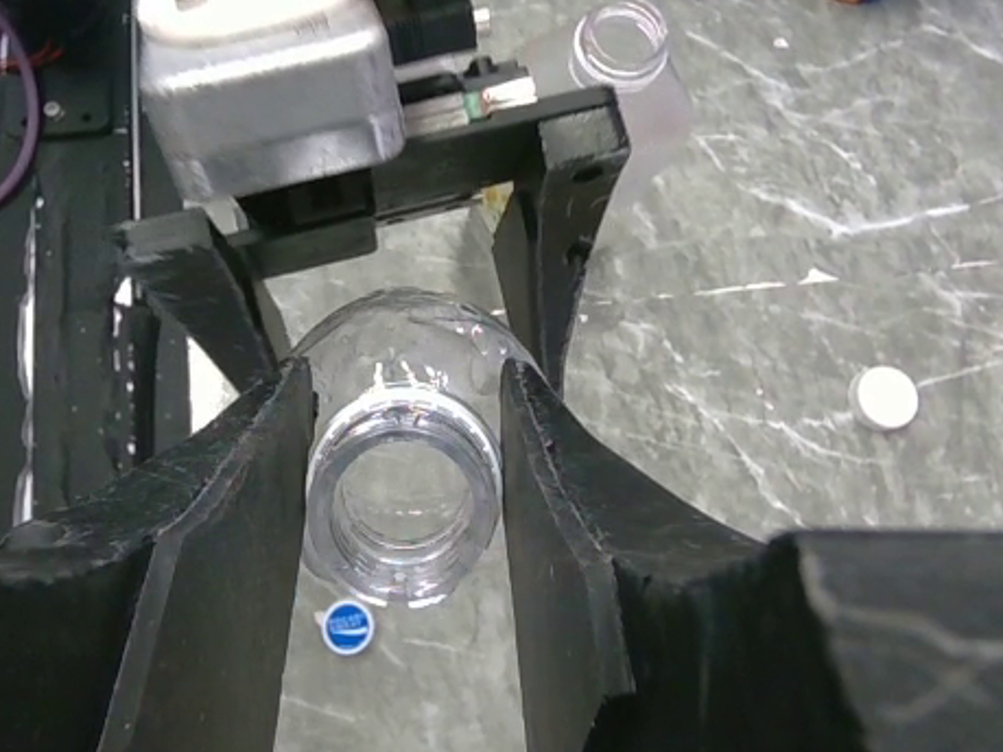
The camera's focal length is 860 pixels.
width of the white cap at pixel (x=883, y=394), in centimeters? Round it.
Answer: 4 cm.
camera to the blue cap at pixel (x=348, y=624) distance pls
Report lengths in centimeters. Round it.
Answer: 49 cm.
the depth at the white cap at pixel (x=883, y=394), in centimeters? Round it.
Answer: 54 cm.
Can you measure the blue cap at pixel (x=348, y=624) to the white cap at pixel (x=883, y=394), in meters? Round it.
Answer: 0.36 m.
